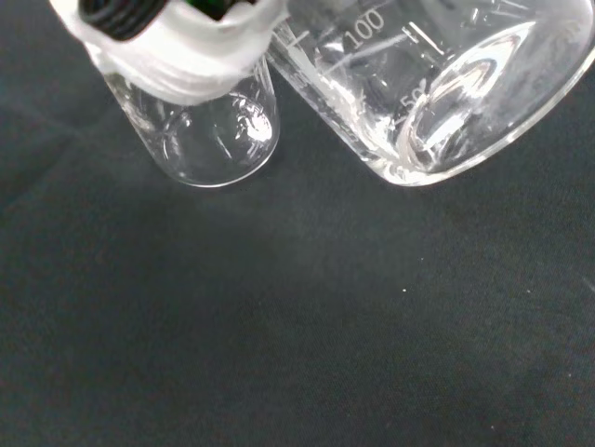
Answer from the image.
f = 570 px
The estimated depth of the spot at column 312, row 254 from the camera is 23 centimeters.
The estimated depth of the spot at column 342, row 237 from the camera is 23 centimeters.
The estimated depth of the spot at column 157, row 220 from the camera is 25 centimeters.
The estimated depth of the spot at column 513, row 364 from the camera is 20 centimeters.
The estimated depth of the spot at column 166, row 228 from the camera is 25 centimeters.
